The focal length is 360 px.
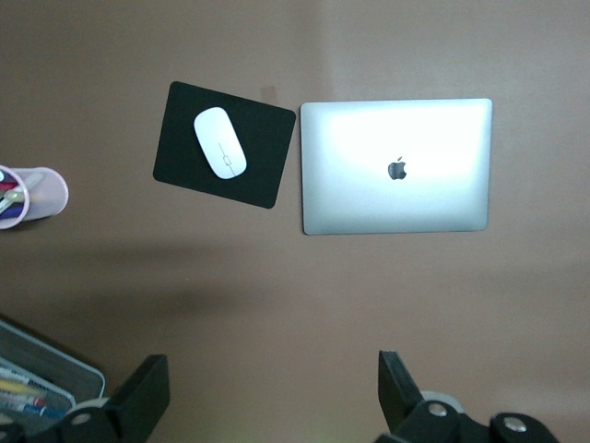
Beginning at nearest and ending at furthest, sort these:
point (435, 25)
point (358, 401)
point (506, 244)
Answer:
point (435, 25) < point (506, 244) < point (358, 401)

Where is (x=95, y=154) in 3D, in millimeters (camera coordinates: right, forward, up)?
(-330, 579, 116)

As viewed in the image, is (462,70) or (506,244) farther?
(506,244)

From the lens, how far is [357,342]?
62.3 cm

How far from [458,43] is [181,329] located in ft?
2.14

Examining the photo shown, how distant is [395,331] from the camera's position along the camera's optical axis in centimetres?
62.0

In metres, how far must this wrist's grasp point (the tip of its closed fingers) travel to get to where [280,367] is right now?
0.50

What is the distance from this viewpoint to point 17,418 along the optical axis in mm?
595

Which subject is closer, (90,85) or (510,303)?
(90,85)

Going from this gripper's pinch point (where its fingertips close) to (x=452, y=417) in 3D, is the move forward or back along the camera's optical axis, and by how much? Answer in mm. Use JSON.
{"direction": "back", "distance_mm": 64}

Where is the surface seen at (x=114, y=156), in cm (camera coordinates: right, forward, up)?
(-29.9, 57.9, 11.3)

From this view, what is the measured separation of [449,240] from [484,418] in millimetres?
339

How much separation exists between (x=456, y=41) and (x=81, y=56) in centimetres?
58.7

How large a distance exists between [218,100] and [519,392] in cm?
72.5

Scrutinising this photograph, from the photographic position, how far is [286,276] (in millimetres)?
607

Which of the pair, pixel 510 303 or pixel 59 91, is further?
pixel 510 303

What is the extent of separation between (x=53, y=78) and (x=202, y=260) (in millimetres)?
371

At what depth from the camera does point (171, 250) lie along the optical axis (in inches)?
23.68

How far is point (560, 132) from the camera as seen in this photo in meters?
0.57

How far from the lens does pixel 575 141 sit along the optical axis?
0.57 meters

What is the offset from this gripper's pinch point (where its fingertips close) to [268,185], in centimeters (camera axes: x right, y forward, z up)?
(-3.7, 42.1, 12.8)

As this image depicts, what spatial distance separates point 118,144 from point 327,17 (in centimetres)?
38.8

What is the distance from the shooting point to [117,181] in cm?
58.5

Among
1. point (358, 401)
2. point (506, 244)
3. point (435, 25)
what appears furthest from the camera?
point (358, 401)

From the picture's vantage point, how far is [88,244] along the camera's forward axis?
601mm

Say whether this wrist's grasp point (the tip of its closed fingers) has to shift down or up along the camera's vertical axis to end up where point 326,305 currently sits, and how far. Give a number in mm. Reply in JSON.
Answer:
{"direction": "down", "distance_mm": 74}

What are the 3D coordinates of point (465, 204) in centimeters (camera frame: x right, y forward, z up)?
(27.3, 58.2, 3.4)
